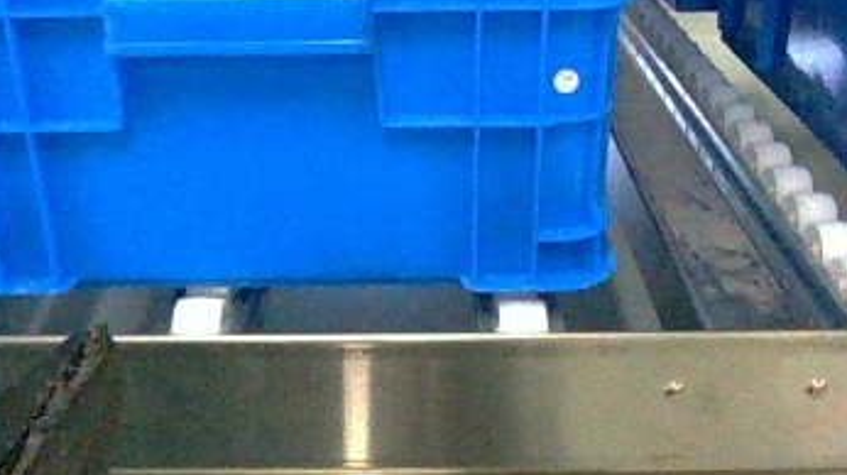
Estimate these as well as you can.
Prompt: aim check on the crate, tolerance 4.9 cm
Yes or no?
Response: no

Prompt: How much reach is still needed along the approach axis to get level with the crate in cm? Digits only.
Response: 28.7

